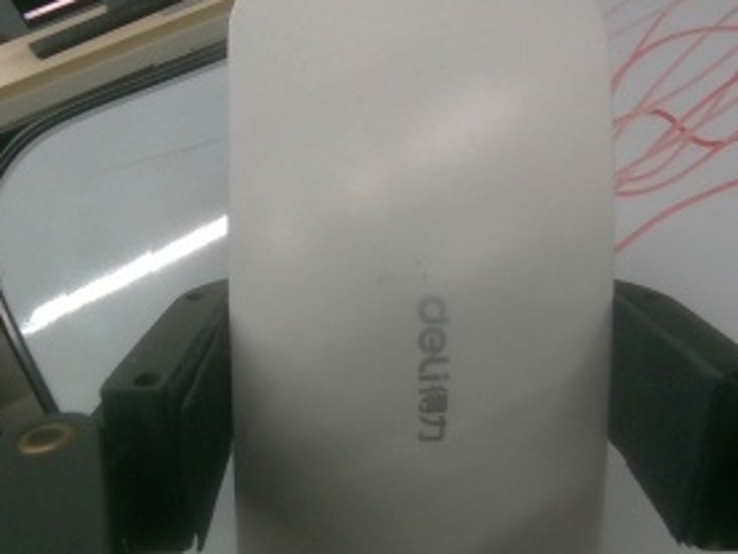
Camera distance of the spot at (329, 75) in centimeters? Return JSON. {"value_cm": 9.0}
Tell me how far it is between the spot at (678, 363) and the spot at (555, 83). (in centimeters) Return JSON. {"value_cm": 4.6}
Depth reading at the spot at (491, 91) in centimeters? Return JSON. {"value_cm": 9.0}
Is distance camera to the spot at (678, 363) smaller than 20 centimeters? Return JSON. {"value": true}
